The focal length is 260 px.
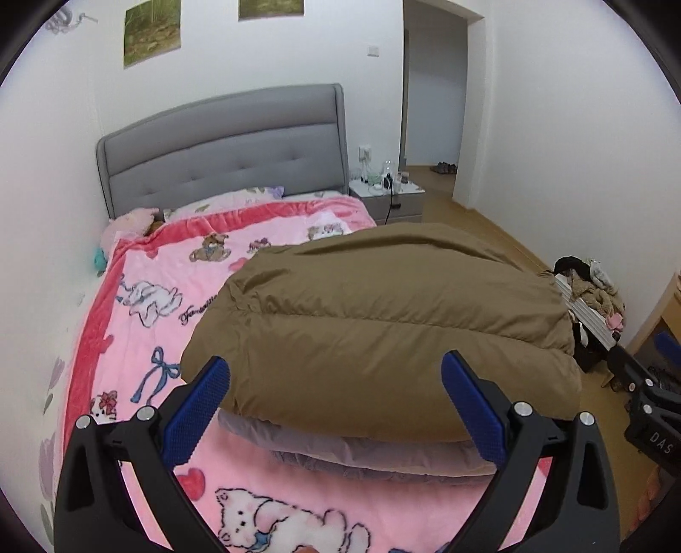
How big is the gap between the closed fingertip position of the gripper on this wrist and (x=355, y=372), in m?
0.10

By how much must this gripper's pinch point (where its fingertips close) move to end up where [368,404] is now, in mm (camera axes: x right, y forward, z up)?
(29, 86, -71)

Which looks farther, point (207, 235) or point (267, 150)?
point (267, 150)

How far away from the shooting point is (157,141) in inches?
44.51

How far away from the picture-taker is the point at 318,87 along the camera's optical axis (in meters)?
1.29

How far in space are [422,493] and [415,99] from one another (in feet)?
11.06

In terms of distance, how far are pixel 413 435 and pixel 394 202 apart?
1.48 m

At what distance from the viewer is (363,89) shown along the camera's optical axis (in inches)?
53.34

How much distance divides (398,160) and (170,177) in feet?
5.03

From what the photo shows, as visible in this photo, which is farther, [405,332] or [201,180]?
[201,180]

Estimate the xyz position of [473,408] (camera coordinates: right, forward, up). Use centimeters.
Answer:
(5.3, 8.4, -4.7)

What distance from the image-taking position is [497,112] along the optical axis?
155.2 cm

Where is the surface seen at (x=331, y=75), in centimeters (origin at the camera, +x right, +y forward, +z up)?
(-3.3, 126.0, 132.9)

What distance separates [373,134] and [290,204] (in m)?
0.84

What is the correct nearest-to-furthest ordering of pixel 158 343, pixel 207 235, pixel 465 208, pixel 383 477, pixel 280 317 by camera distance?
pixel 280 317, pixel 383 477, pixel 158 343, pixel 207 235, pixel 465 208

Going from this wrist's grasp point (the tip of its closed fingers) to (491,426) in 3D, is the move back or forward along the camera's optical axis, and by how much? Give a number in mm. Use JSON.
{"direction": "back", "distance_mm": 63}

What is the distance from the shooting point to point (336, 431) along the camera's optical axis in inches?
9.06

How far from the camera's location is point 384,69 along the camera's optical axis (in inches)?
50.44

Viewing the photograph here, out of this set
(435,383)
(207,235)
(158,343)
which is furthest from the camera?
(207,235)

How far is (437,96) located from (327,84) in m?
1.97

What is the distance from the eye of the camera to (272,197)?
1.32m

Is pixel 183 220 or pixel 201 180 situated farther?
pixel 201 180

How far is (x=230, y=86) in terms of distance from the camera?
115.0 cm

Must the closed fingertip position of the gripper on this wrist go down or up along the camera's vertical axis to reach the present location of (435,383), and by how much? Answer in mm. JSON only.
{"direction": "down", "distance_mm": 51}

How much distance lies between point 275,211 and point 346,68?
3.557ft

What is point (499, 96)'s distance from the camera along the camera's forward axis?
1.45 meters

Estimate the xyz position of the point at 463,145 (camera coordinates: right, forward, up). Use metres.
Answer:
(1.215, 2.042, 1.348)
